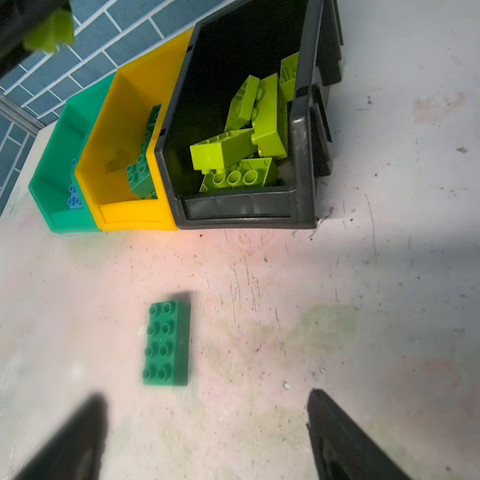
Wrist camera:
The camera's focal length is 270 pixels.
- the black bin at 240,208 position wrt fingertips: Right: 3 cm, up: 2 cm and forward: 14 cm
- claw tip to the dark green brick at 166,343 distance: 13 cm
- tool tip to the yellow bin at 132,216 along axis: 21 cm
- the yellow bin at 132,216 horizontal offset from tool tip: Left: 7 cm
